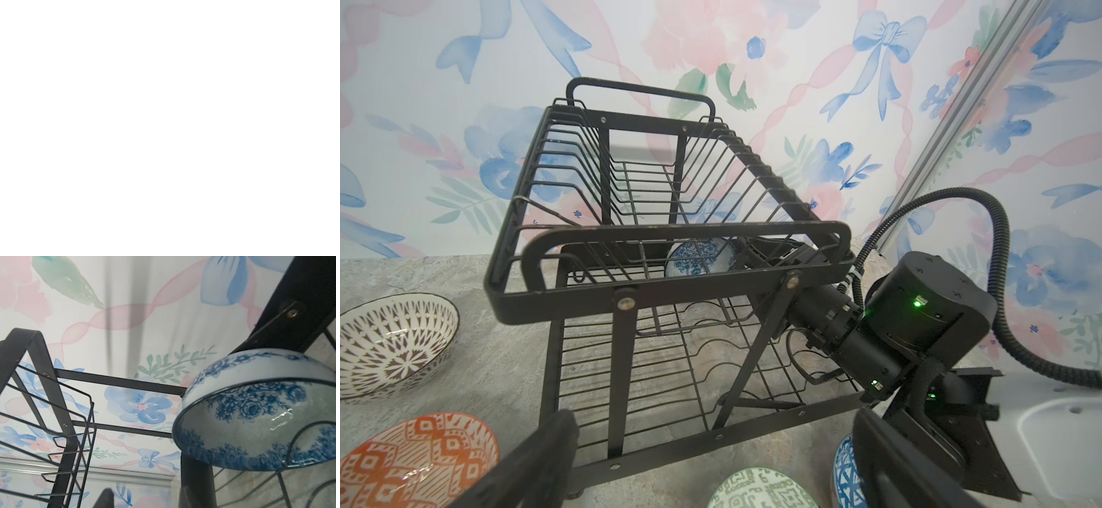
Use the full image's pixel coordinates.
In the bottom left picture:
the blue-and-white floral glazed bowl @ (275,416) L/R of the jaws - right
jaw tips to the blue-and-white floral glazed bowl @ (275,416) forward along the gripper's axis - 87 millimeters
